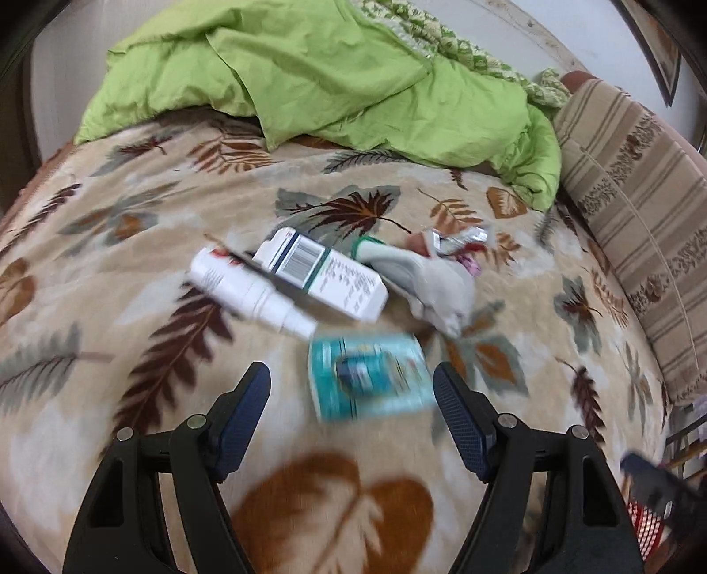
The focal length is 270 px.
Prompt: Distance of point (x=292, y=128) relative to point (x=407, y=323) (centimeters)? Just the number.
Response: 31.6

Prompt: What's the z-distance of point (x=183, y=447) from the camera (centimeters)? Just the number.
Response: 5.8

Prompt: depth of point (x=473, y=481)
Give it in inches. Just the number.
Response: 5.5

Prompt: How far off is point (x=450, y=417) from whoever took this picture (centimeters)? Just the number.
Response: 9.4

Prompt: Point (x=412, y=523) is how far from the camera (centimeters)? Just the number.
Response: 11.7

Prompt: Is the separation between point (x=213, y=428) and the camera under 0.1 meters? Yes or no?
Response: yes

